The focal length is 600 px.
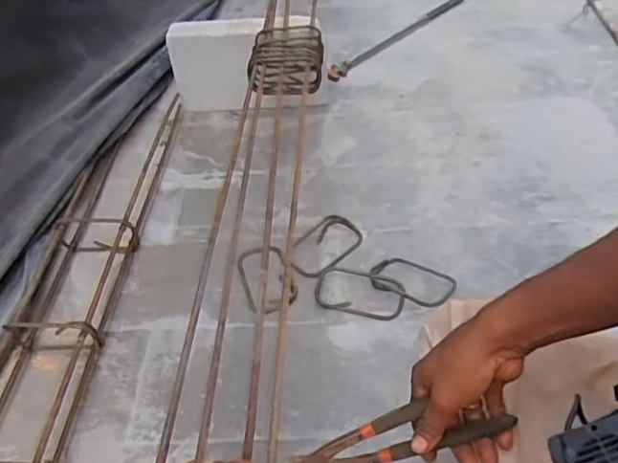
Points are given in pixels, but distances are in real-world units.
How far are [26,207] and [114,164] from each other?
0.26m

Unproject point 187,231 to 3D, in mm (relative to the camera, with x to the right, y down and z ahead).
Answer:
(-236, -1, 1150)

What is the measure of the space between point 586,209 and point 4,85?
117.7 cm

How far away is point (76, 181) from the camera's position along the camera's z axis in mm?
1195

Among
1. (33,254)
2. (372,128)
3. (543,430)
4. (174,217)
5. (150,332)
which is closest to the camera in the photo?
(543,430)

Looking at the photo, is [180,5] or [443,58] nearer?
[443,58]

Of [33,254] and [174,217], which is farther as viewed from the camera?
[174,217]

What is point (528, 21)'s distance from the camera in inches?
64.26

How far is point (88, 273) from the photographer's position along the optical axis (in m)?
1.07

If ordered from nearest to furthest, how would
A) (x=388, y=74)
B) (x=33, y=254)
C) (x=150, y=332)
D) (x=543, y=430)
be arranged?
(x=543, y=430), (x=150, y=332), (x=33, y=254), (x=388, y=74)

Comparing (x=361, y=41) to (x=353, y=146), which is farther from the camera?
(x=361, y=41)

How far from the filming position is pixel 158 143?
133.2cm

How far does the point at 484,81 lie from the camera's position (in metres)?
1.43

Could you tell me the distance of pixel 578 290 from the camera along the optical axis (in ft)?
1.50

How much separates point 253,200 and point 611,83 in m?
0.88

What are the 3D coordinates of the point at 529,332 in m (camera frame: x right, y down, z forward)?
(0.180, 0.082, 0.487)

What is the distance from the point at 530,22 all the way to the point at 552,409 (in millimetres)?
1358

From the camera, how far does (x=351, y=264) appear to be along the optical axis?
104.7 cm

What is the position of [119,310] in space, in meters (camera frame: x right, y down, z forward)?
(-0.324, 0.135, 1.017)

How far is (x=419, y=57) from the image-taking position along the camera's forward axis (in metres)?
1.52

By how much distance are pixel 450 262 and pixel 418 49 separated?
29.15 inches

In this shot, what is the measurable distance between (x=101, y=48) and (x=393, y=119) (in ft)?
2.44

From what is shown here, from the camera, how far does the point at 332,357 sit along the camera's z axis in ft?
3.06
